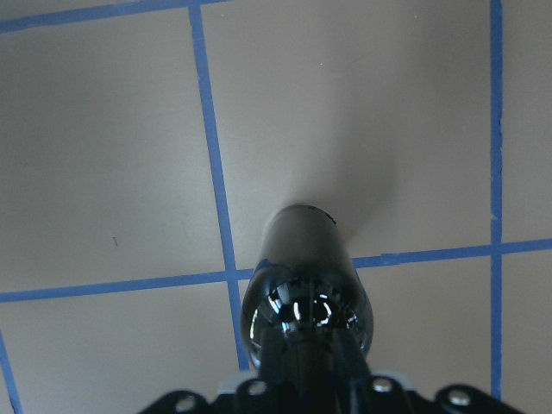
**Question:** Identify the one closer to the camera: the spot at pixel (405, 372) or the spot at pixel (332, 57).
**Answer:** the spot at pixel (332, 57)

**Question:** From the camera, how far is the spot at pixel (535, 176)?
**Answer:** 342 mm

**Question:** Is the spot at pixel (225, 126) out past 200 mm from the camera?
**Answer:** yes

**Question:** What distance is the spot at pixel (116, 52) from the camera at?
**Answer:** 332 mm

